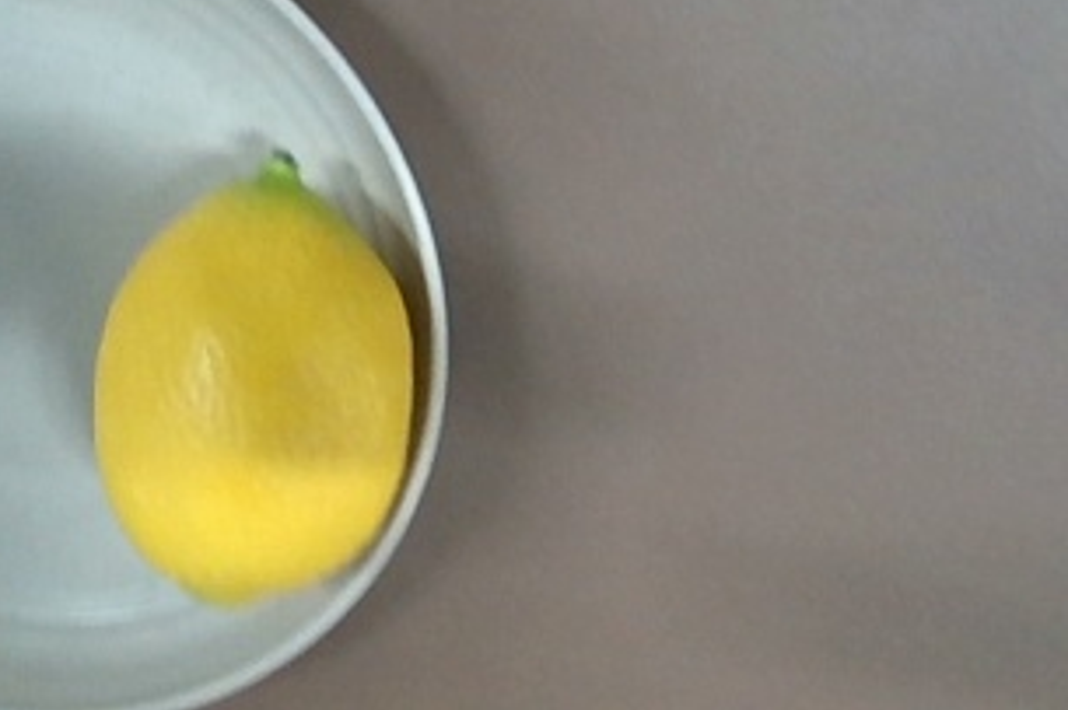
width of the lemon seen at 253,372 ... 0.070 metres
